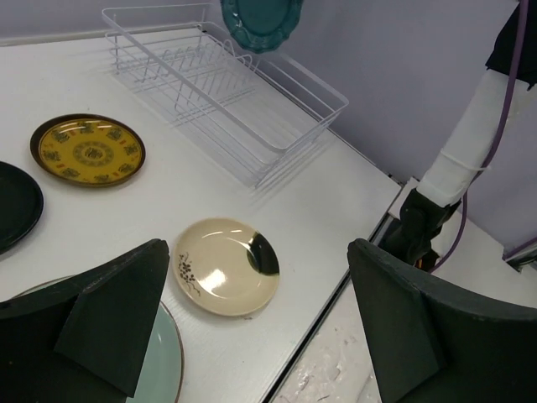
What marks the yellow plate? It has a round design in the middle with dark motifs around it.
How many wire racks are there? Just one
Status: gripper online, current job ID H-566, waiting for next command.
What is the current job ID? The current job ID is H-566.
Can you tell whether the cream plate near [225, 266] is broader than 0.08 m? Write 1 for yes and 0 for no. 1
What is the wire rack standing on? Table
